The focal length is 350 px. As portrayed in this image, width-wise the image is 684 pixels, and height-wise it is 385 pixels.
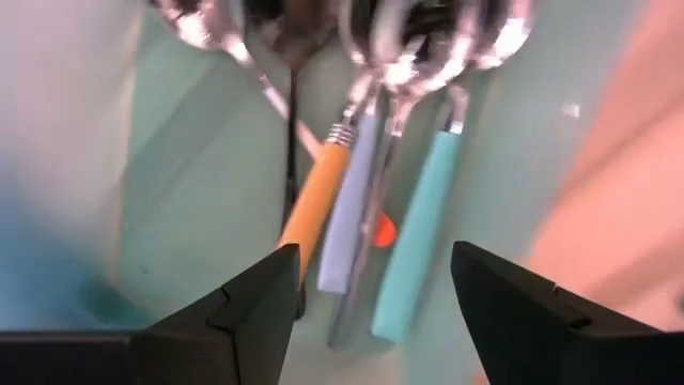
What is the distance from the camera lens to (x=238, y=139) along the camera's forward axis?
0.171m

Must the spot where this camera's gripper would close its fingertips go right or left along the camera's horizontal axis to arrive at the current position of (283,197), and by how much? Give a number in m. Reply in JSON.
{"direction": "left", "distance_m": 0.041}

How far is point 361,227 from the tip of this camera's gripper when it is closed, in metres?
0.063

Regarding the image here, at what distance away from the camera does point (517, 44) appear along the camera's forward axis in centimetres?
15.4

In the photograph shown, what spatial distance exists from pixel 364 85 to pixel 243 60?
0.188 ft

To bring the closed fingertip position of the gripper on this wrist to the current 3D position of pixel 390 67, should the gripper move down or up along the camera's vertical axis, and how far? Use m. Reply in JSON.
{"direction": "up", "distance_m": 0.077}

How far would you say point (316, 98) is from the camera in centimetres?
16.4

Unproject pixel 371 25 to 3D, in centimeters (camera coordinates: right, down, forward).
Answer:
(1.2, -7.5, 15.1)

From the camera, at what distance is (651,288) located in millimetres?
182

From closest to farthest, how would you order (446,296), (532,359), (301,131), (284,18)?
(532,359)
(284,18)
(301,131)
(446,296)

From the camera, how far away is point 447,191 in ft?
0.561

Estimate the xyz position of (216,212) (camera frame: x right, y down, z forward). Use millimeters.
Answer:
(-68, 9, 182)

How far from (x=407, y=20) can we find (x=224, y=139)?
10.2 centimetres

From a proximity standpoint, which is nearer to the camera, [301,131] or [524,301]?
[524,301]

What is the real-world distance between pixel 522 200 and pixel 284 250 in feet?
0.428

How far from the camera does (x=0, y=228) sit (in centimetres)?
18.9

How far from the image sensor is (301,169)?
173mm

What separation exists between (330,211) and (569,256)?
12.7cm

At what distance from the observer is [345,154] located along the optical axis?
0.161m

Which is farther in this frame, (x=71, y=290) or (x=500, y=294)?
(x=71, y=290)

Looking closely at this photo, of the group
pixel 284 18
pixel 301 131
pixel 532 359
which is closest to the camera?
pixel 532 359

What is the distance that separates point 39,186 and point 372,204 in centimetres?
17.7

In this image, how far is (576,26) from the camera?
0.152 m

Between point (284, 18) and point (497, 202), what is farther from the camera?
point (497, 202)

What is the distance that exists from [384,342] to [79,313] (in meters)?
0.179

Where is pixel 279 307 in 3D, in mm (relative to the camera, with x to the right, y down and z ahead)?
(-16, 27, 84)

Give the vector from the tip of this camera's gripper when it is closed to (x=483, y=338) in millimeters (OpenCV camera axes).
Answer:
(25, 17, -23)
